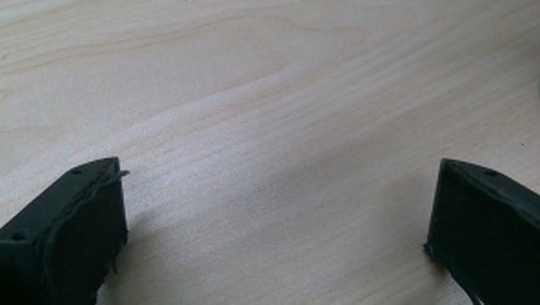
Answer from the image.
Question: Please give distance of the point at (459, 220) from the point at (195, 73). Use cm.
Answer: Approximately 8.9 cm.

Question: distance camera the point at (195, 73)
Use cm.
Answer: Looks like 13.0 cm.

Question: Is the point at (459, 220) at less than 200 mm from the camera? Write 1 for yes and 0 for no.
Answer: 1

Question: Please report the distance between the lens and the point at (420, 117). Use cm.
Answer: It's 12.7 cm away.

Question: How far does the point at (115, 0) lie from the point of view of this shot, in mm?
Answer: Depth: 145 mm.

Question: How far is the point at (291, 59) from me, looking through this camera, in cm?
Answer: Approximately 13.6 cm.

